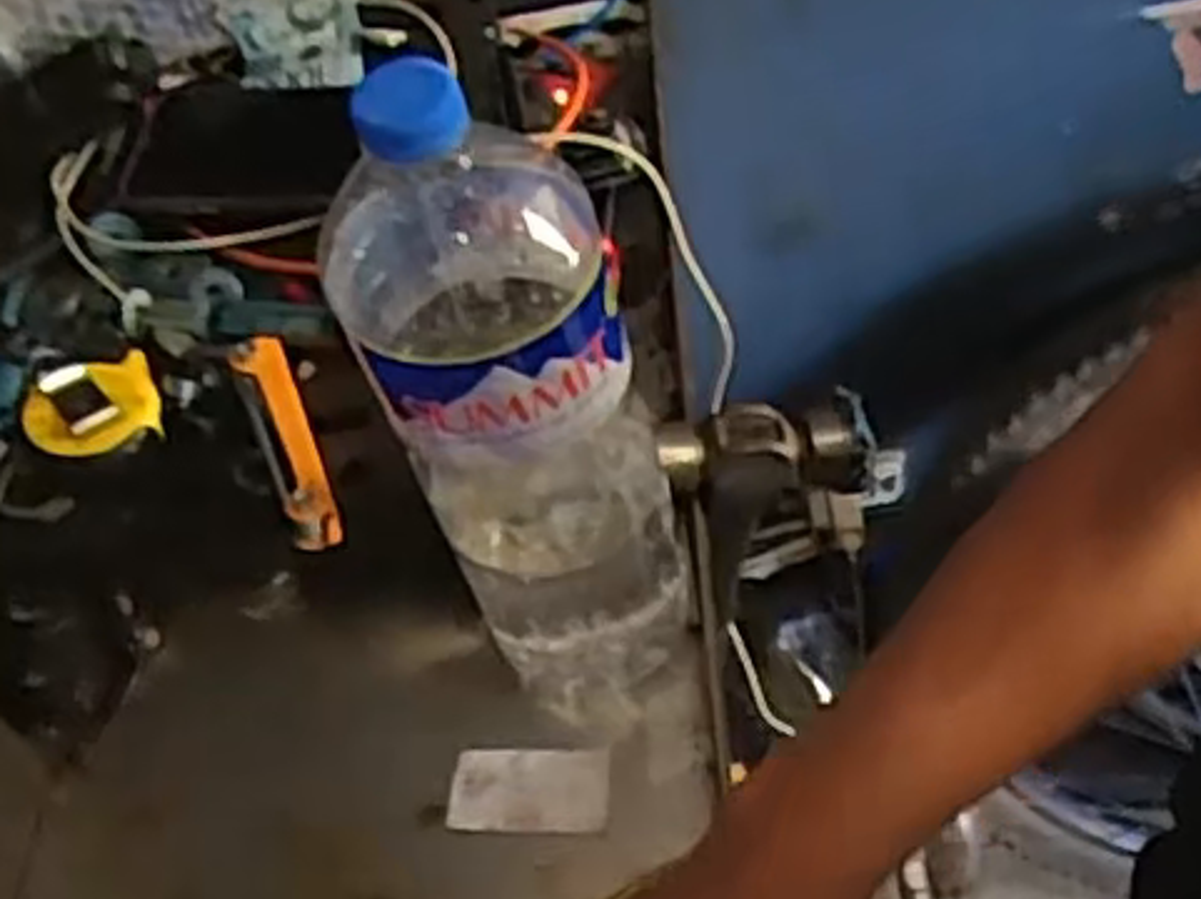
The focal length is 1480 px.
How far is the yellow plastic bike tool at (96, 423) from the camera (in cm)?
67.1
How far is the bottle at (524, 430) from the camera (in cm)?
54.5
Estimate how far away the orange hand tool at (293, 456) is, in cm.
65.7
